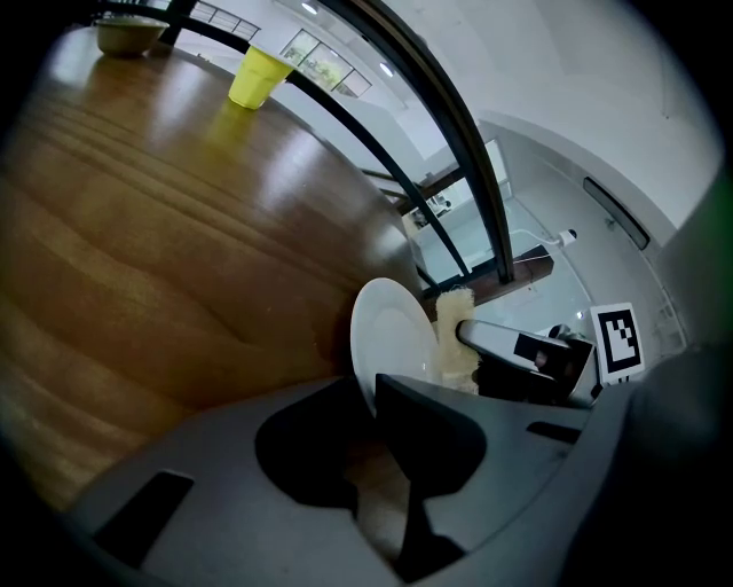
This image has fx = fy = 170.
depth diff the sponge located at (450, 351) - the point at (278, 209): 3 inches
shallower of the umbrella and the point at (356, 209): not found
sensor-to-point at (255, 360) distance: 3 inches
